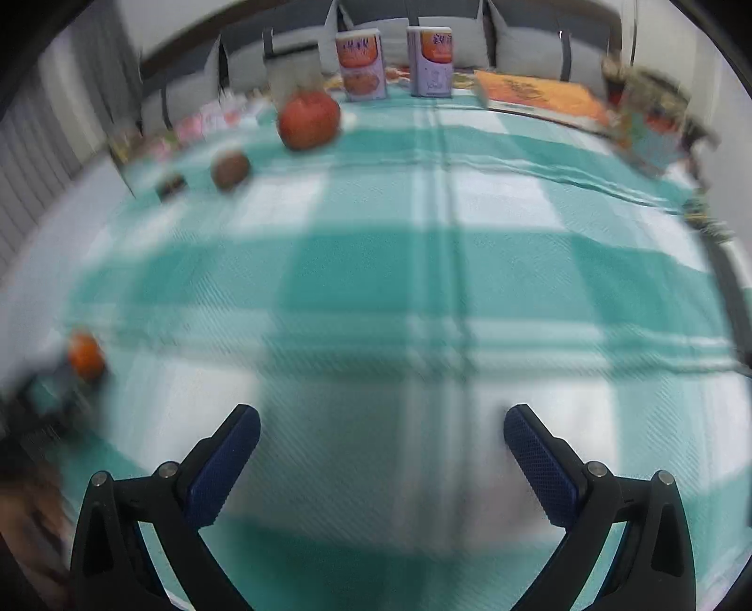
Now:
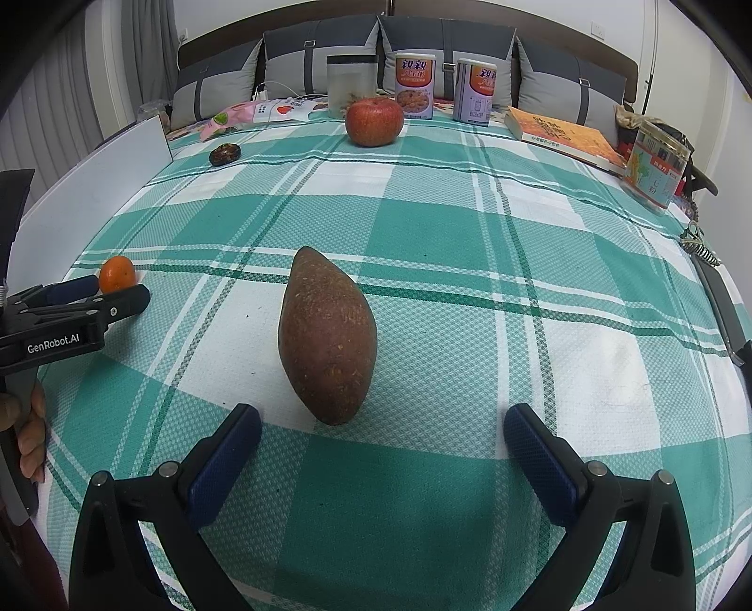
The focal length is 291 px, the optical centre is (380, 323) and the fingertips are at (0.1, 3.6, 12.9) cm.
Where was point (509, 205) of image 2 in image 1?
[456, 205]
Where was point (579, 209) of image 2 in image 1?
[552, 195]
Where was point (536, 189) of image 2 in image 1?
[497, 175]
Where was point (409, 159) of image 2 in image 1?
[345, 159]
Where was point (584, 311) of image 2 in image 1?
[535, 357]
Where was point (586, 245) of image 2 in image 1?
[556, 250]
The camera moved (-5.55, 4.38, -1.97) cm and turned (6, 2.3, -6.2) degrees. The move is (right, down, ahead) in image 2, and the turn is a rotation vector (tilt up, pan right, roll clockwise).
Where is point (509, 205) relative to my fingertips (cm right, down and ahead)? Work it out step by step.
In image 1: (456, 205)
Lens distortion: too large to triangulate
Estimated depth ≈ 20.9 cm
Right of the camera ≈ 10.6 cm
Down from the camera ≈ -9.8 cm
Offset = (right, down, depth) - fingertips = (10.6, -9.8, 20.9) - (0.1, 3.6, 12.9) = (10.5, -13.4, 8.0) cm
Would closing now pinch that exact spot? no
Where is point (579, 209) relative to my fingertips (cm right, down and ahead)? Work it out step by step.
In image 1: (552, 195)
Lens distortion: too large to triangulate
Estimated depth ≈ 21.7 cm
Right of the camera ≈ 19.3 cm
Down from the camera ≈ -11.1 cm
Offset = (right, down, depth) - fingertips = (19.3, -11.1, 21.7) - (0.1, 3.6, 12.9) = (19.2, -14.7, 8.8) cm
Would closing now pinch that exact spot? no
